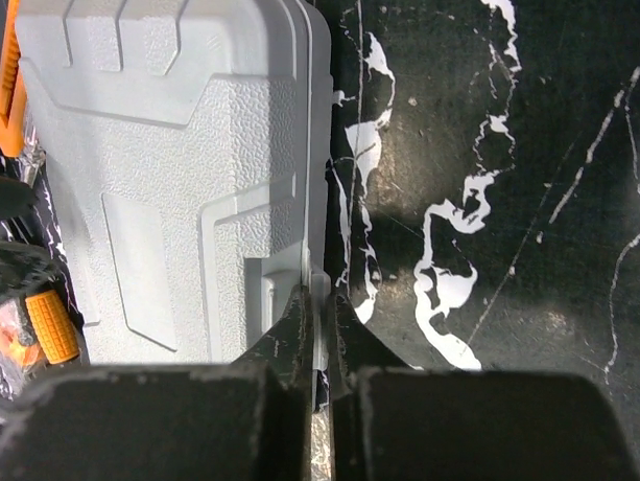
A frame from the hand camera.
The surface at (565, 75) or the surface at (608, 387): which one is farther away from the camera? The surface at (608, 387)
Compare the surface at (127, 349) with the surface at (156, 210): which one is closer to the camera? The surface at (156, 210)
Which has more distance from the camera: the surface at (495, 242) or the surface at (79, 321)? The surface at (79, 321)
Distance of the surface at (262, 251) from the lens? 13.0 centimeters
